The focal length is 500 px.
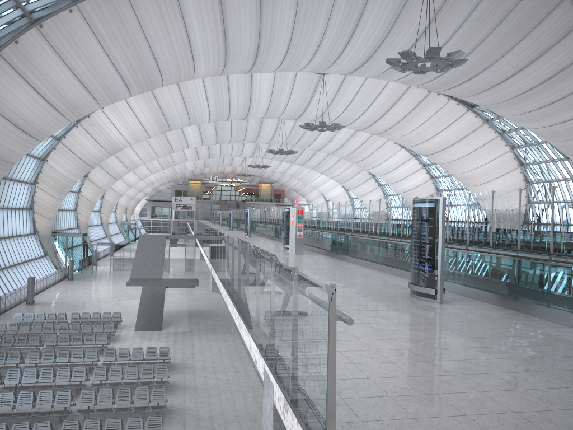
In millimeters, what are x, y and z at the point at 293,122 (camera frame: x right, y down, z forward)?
(907, -11934, 64334)

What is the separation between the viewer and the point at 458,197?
13065 millimetres

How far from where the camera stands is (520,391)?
4.32 meters

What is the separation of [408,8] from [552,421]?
92.2 feet

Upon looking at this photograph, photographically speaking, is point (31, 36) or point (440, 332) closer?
point (440, 332)

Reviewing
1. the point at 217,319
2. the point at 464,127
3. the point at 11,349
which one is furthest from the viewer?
the point at 464,127

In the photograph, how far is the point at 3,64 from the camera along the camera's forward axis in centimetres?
2422

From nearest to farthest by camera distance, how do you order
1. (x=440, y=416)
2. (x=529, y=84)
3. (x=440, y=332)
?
(x=440, y=416)
(x=440, y=332)
(x=529, y=84)

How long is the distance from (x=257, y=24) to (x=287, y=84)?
1761cm

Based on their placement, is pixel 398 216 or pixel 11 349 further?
pixel 11 349

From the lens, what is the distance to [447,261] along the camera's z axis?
34.8 ft

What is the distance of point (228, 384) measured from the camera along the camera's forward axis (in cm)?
1881

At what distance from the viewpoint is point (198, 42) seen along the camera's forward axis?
28133 mm

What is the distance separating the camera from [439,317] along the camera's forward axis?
7.49 m

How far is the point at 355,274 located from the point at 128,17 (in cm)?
1932

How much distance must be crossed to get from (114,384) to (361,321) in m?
13.2

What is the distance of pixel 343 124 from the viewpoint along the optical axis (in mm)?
53509

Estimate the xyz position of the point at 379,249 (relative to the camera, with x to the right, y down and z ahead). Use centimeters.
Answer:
(267, 99, 1431)

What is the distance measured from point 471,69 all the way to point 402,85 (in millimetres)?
13068

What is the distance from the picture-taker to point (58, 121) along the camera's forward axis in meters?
29.5

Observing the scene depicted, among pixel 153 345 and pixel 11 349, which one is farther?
pixel 153 345

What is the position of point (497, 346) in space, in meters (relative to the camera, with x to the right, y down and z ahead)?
(2.48, 1.55, 5.84)

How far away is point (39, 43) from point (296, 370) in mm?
25774
